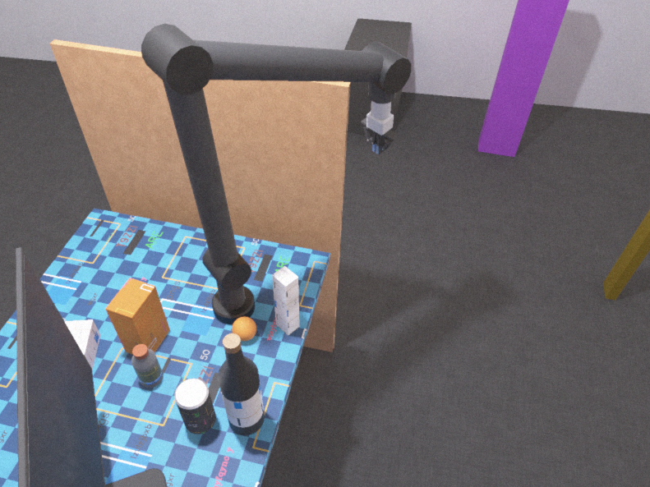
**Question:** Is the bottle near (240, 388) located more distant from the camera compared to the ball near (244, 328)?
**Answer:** No.

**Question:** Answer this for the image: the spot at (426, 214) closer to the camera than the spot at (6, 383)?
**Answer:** No.

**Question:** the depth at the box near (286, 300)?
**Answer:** Approx. 1.19 m.

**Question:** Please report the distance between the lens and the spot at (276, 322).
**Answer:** Approx. 1.31 m.

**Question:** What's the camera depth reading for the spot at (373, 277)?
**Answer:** Approx. 2.24 m.

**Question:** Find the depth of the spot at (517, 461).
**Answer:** Approx. 1.74 m.

